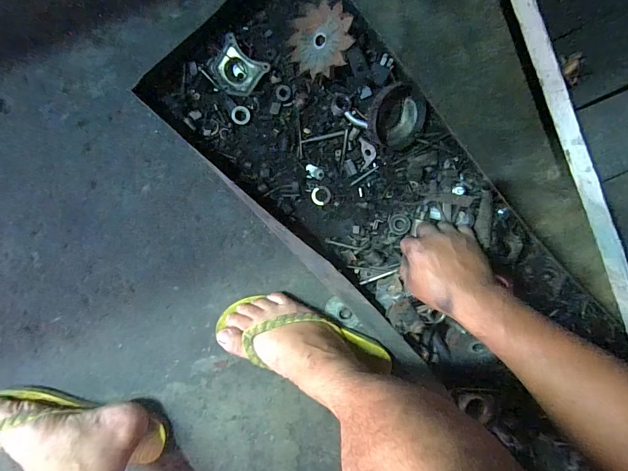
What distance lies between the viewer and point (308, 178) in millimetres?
554

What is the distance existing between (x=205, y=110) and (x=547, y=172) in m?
0.555

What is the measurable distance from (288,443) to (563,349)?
47.5 centimetres

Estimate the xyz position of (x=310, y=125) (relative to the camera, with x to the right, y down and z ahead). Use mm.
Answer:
(-5, -169, 534)

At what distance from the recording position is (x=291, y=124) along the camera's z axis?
534 millimetres

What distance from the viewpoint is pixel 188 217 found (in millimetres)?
575

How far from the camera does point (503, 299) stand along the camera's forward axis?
0.381 metres

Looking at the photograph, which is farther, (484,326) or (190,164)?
(190,164)

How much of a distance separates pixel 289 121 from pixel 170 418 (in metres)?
0.523

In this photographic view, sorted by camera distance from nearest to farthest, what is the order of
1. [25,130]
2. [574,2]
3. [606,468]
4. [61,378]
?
[606,468] < [574,2] < [25,130] < [61,378]

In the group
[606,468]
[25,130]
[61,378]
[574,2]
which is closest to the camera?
[606,468]

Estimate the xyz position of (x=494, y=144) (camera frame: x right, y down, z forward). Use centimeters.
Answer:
(30.2, -15.3, 57.8)

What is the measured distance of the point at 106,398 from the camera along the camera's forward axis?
0.608 meters

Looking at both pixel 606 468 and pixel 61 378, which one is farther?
pixel 61 378

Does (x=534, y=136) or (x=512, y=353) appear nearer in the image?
(x=512, y=353)

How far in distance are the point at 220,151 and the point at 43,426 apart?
467mm

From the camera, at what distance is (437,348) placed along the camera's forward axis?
0.574m

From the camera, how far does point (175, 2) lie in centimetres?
52.9

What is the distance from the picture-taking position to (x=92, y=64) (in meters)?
0.533

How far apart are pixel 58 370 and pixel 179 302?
0.230 m

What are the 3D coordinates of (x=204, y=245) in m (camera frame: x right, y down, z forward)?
(-0.175, 0.014, 0.579)

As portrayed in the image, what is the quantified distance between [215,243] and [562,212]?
1.869 feet

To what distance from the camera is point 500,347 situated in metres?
0.365
